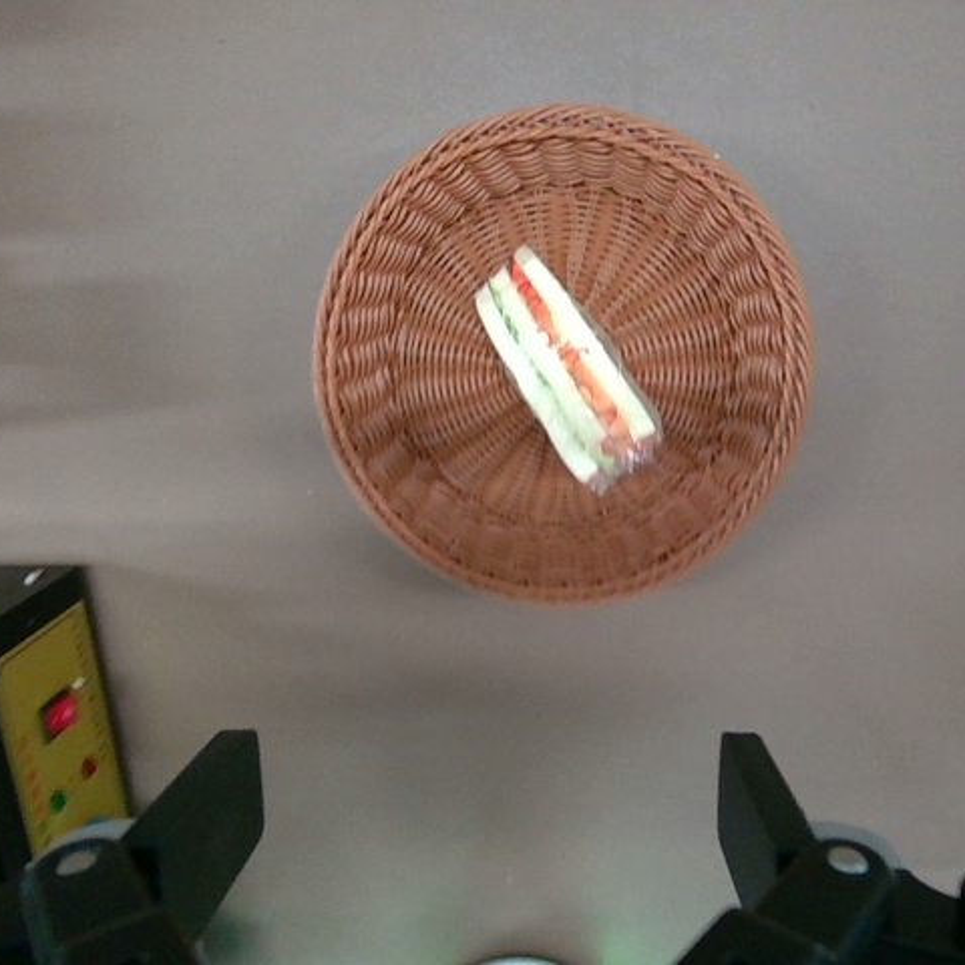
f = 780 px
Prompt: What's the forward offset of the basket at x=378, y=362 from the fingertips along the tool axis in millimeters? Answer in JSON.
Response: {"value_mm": 347}

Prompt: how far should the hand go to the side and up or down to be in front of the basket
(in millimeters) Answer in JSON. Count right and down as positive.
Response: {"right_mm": -97, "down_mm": -78}

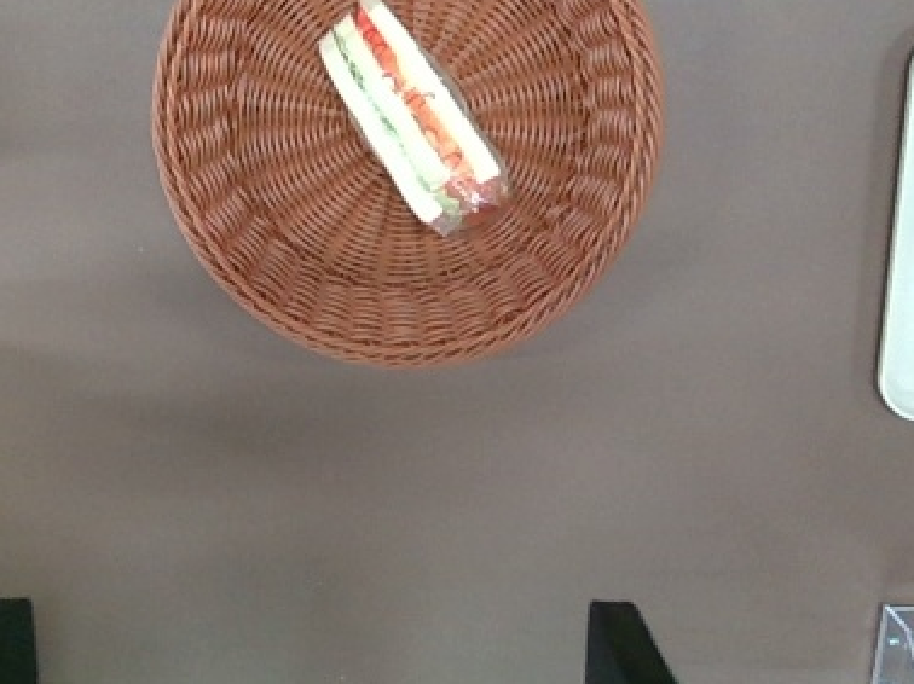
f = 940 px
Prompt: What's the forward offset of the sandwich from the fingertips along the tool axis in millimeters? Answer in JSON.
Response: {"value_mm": 355}

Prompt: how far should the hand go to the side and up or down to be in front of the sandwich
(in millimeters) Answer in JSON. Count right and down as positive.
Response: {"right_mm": 27, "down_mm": -102}

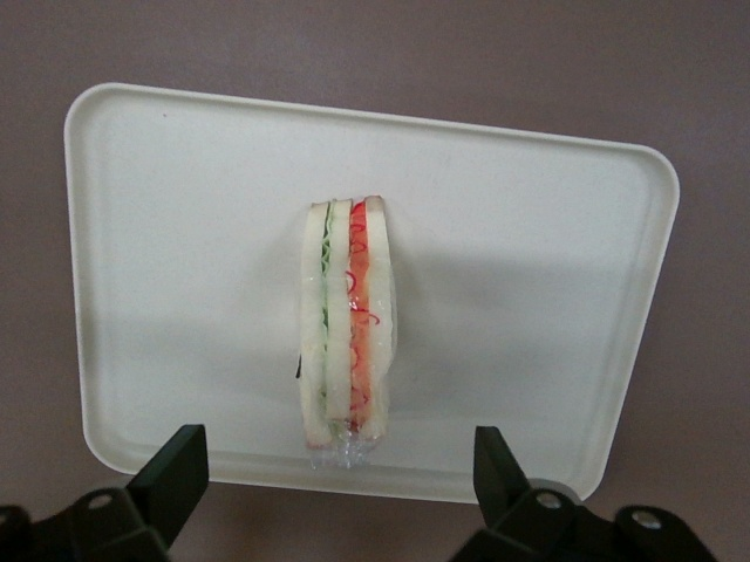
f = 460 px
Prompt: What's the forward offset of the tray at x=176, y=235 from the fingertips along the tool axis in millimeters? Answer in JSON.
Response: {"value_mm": 142}

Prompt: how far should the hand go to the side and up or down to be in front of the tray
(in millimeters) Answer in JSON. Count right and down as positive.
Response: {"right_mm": -117, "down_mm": -63}

